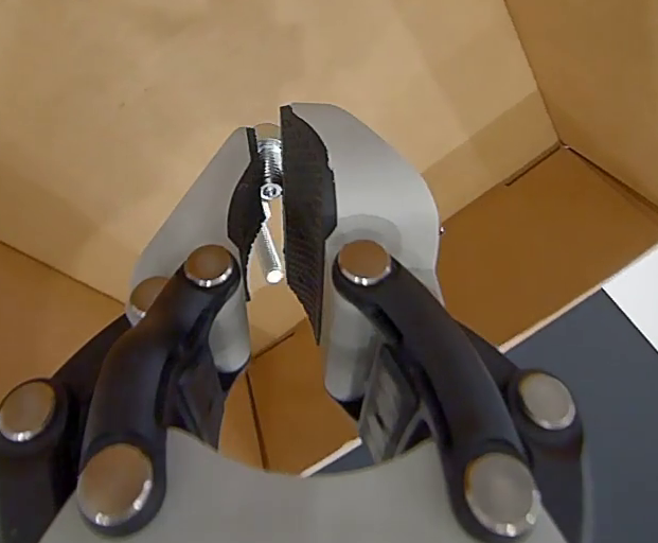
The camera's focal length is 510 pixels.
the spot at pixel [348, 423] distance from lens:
253 mm
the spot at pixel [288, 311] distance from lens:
275 mm
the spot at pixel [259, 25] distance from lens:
155 mm
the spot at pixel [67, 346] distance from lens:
193 mm
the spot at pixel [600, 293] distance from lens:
859 mm
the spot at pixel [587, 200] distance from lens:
230 mm
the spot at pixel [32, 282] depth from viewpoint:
191 mm
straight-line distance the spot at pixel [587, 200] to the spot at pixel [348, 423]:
147 mm
